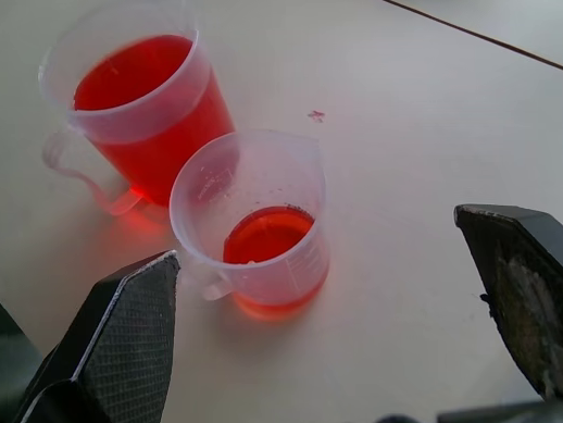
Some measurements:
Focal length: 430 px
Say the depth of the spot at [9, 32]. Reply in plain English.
Around 43.0 cm.
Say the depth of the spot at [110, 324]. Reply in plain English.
Around 6.9 cm.
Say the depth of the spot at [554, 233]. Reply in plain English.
Around 7.3 cm.
